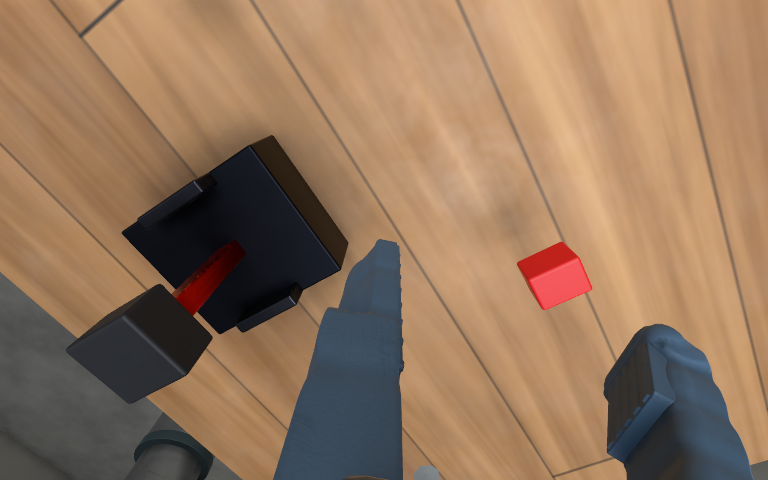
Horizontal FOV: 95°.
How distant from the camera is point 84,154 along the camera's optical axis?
0.953 feet

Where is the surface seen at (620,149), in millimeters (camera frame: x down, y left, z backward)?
(-71, -184, -277)

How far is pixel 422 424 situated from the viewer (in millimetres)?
409

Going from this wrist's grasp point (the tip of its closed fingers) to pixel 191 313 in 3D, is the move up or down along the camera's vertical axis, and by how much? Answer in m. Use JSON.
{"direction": "down", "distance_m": 0.025}

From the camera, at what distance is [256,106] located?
0.890 feet

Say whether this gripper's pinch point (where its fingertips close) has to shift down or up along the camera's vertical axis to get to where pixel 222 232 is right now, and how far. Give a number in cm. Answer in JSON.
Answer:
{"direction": "up", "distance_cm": 2.1}

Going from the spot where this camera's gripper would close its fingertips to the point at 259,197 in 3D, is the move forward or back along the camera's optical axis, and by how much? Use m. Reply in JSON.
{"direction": "forward", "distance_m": 0.099}

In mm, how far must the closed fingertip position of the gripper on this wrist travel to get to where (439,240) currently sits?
170

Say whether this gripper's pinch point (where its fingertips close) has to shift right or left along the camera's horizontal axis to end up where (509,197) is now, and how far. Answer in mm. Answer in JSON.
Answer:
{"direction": "right", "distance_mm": 101}

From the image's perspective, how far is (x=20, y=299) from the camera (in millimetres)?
1312

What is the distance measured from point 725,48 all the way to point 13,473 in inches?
102.36

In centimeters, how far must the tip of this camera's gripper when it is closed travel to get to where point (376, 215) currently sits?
16.0

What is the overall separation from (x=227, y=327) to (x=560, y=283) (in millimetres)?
257

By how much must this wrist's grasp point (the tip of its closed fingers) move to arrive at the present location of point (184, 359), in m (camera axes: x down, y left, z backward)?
(0.041, 0.097, -0.017)

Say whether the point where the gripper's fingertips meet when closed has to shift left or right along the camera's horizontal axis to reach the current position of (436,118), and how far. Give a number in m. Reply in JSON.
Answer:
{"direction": "right", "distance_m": 0.037}

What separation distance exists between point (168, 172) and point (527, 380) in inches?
15.68

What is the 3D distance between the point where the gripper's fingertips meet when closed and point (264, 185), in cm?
13.9

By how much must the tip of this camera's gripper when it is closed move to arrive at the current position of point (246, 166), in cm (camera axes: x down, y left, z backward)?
(-6.5, 9.6, -9.0)

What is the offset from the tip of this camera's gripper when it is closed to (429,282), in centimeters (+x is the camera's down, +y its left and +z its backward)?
(2.4, -3.9, -18.1)

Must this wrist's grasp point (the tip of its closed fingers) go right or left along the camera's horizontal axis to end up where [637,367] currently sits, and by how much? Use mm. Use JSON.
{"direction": "right", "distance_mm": 83}
